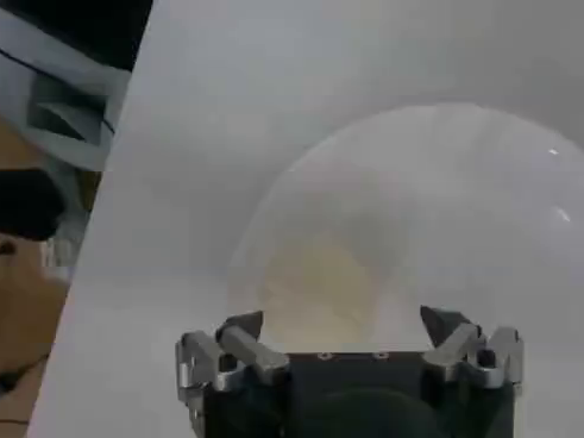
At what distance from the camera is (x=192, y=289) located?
29.5 cm

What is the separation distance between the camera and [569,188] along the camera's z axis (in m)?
0.256

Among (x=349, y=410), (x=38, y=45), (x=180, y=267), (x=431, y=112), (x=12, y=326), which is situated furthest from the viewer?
(x=12, y=326)

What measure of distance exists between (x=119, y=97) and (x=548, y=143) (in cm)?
80.1

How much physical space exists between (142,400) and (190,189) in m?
0.160

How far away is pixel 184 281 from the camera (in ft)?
0.972

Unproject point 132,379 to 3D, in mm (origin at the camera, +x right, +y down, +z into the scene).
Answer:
(-117, 118, 294)

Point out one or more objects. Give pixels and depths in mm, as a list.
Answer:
- pale bun [321,286]: 277 mm

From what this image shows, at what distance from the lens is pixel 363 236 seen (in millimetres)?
277

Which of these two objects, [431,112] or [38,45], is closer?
[431,112]

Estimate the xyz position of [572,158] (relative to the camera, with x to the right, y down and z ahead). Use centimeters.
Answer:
(19.5, -4.2, 25.2)

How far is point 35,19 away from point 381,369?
830 millimetres

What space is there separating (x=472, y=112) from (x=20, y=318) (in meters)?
1.212

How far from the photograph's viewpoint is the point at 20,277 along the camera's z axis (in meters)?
1.078

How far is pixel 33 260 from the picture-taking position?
1.075 m

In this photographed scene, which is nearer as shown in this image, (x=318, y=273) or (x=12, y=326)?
(x=318, y=273)

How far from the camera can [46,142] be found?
0.833m

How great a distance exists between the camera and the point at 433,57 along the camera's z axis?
0.952 ft
